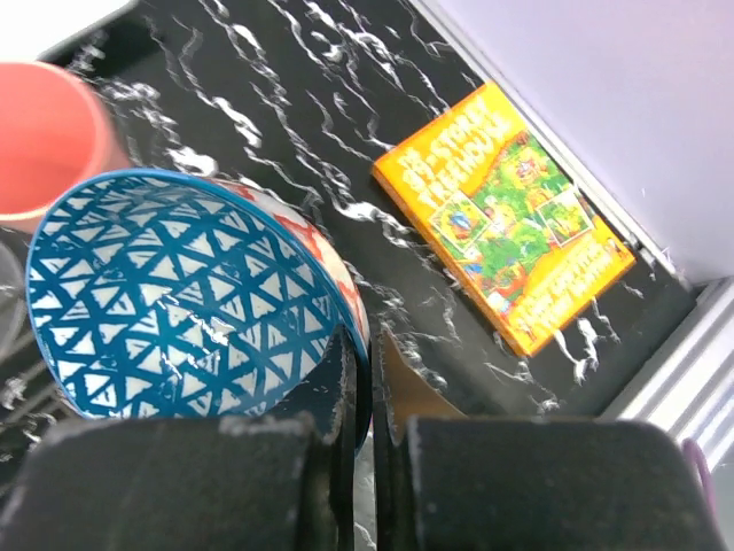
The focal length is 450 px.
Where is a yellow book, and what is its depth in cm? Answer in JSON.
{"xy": [473, 178], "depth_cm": 37.4}
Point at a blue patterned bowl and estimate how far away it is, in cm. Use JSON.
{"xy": [177, 304], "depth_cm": 17.4}
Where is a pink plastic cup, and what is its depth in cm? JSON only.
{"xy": [57, 131], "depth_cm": 27.8}
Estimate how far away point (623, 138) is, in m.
0.410
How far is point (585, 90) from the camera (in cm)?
40.5
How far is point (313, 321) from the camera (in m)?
0.167
